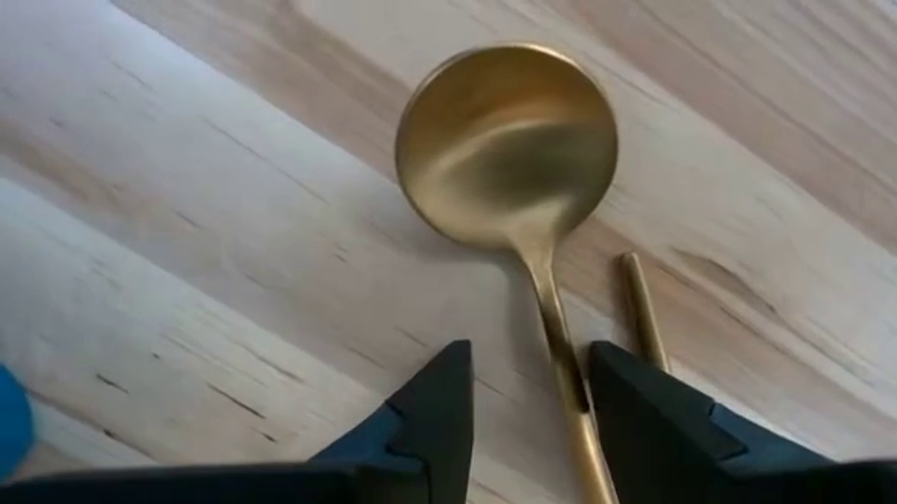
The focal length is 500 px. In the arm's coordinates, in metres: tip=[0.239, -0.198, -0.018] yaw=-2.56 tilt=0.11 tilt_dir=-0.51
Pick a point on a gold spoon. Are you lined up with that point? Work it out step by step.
Gold spoon: at (520, 168)
Where the gripper would land: (546, 358)
Gap right in the picture ≈ -0.006 m
Gap up in the picture ≈ 0.041 m
Picture right, in the arm's axes = (cos(yaw), sin(yaw)) = (cos(-2.56), sin(-2.56)) = (-0.836, -0.549)
Picture up, in the arm's axes = (-sin(yaw), cos(yaw)) = (0.549, -0.836)
Move = gap right * picture right + gap up * picture up = -0.006 * (-0.836, -0.549) + 0.041 * (0.549, -0.836) = (0.028, -0.031) m
Target = tip + move = (0.239, -0.198) + (0.028, -0.031) = (0.267, -0.229) m
Distance to move = sqrt(0.028^2 + (-0.031)^2) = 0.042 m
Lined up (within 0.02 m)? 0.042 >= 0.02, so no
